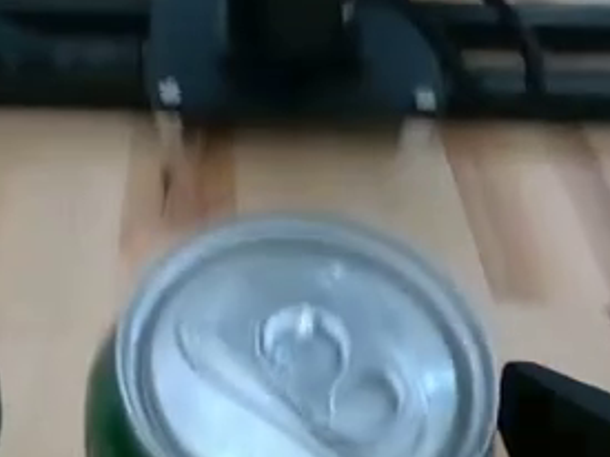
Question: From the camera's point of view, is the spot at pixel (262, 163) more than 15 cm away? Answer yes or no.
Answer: Yes.

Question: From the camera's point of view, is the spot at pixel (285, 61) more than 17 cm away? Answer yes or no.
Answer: Yes.

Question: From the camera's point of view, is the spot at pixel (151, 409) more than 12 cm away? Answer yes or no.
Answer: No.

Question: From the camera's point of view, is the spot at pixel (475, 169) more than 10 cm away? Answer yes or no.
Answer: Yes.

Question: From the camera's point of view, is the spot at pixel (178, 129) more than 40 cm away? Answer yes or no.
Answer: No.

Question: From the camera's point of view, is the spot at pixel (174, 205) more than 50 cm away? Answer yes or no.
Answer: No.

